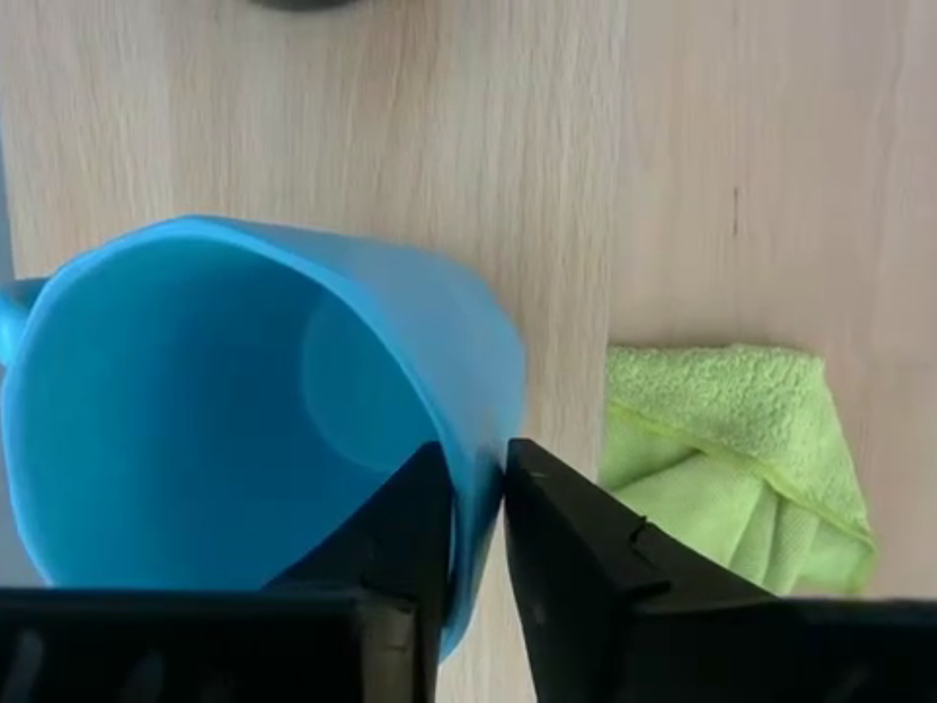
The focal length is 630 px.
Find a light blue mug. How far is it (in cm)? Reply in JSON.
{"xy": [244, 358], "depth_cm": 15.5}
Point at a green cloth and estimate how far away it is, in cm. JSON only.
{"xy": [725, 452], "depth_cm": 29.4}
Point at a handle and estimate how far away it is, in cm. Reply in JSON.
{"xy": [10, 305], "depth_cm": 11.7}
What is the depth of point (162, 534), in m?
0.13
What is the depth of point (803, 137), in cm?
29.5
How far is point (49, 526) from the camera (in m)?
0.11
